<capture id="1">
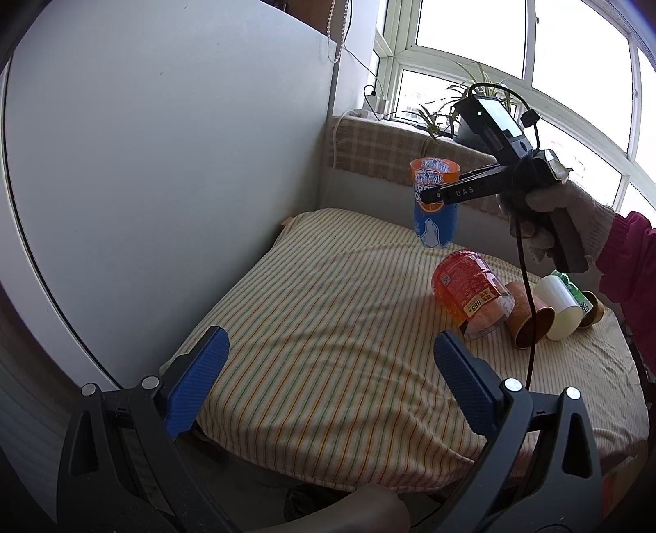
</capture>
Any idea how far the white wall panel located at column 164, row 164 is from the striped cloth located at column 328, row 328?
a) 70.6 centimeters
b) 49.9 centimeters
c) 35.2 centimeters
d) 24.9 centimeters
d
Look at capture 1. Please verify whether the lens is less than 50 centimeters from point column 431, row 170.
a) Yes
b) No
a
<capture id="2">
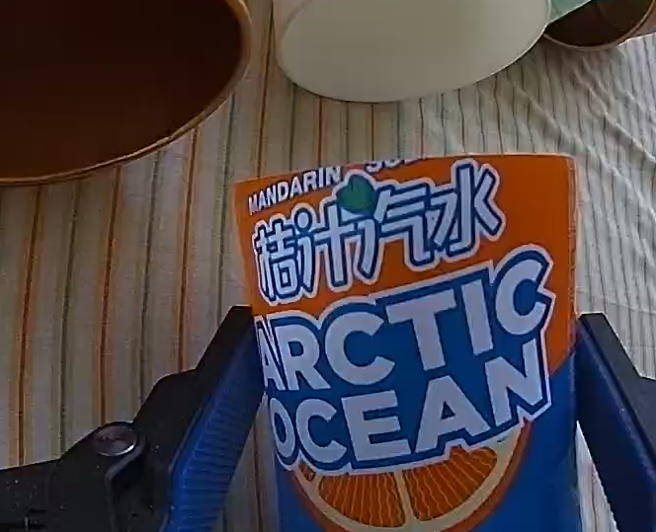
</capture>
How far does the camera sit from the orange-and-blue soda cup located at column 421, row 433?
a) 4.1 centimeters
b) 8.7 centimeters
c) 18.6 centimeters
b
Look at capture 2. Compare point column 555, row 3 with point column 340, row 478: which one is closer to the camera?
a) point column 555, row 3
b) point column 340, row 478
b
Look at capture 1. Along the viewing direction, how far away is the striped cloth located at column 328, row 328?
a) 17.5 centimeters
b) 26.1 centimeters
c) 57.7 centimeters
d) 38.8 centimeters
b
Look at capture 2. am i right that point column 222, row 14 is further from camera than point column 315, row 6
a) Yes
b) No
b
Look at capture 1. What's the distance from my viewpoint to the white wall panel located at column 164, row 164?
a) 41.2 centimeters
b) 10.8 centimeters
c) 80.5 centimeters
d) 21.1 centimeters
d
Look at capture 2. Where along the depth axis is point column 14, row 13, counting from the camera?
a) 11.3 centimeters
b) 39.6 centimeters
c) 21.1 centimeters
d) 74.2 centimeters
a
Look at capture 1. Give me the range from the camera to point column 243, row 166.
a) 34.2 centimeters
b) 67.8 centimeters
a
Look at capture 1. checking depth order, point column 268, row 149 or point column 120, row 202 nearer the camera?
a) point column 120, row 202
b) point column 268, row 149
a
